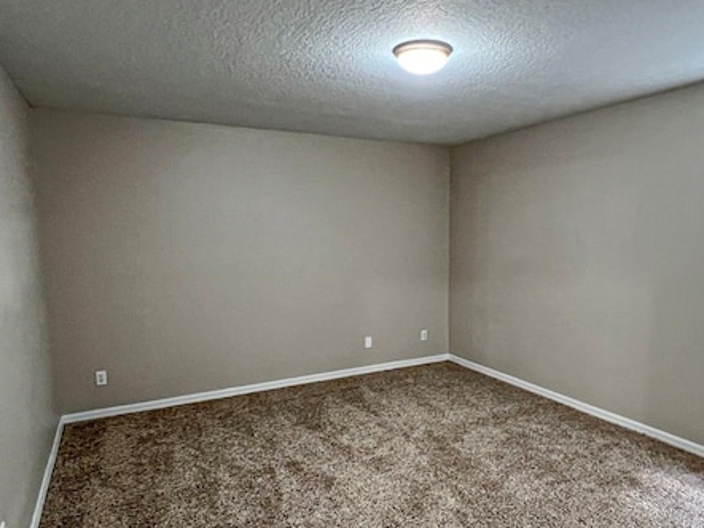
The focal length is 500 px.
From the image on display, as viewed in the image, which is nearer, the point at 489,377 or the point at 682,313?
the point at 682,313

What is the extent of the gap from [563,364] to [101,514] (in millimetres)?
3476

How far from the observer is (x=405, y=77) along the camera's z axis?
308 cm

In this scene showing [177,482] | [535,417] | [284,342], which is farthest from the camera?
[284,342]

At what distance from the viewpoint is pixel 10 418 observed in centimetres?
242

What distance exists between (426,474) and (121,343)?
2.77 metres

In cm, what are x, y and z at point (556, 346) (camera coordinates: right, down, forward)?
(180, 73, 417)

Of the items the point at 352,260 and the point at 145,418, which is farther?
the point at 352,260

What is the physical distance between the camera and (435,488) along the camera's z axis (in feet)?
9.23

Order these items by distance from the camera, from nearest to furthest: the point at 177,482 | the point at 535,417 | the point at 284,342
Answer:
1. the point at 177,482
2. the point at 535,417
3. the point at 284,342

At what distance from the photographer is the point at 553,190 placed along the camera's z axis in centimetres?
417

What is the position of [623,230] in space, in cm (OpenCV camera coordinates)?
(203, -25, 355)

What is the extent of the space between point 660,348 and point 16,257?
13.4ft

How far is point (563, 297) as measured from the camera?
4.11 meters

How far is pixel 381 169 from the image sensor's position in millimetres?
5261

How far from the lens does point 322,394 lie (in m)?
4.62

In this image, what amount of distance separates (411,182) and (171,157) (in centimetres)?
234

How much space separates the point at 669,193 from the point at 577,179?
0.82 m

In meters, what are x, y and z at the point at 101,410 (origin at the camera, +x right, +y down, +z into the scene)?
(-2.03, 1.21, 4.27)

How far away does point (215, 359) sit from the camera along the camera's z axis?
4654 mm

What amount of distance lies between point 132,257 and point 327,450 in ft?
7.47

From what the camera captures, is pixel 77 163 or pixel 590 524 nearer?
pixel 590 524

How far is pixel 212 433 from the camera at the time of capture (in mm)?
3830
